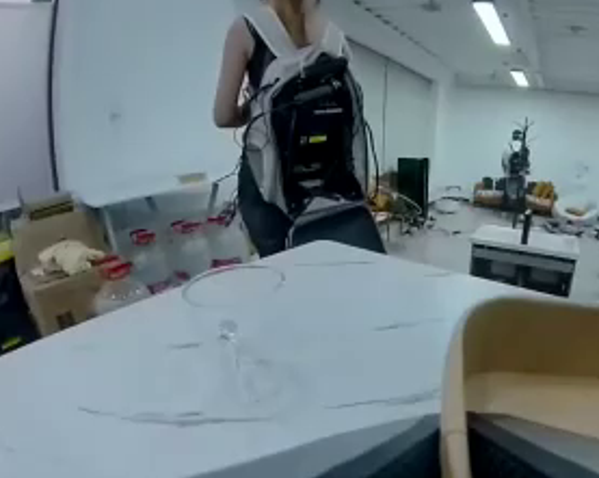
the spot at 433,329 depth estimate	334 millimeters
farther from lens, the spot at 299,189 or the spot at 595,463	the spot at 299,189
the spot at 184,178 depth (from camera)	2176 millimeters
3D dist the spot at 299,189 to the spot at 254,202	140 millimeters
